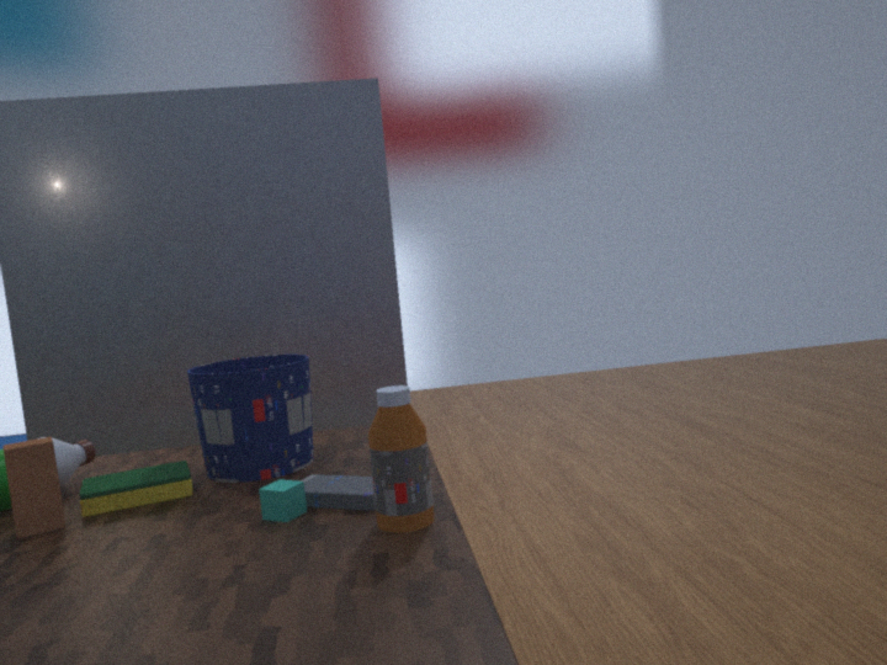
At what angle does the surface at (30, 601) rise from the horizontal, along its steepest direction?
Approximately 0°
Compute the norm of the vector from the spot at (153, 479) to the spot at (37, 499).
Approximately 11 centimetres
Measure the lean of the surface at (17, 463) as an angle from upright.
Approximately 0°
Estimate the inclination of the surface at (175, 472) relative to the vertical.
Approximately 88°
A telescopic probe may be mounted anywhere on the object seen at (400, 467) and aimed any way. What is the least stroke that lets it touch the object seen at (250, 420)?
Approximately 21 centimetres
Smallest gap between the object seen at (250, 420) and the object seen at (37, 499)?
Approximately 15 centimetres
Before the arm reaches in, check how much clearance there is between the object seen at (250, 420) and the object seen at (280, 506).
Approximately 12 centimetres
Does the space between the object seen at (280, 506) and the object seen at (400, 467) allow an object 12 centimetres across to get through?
No
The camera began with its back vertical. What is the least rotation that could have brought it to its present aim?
Approximately 6°
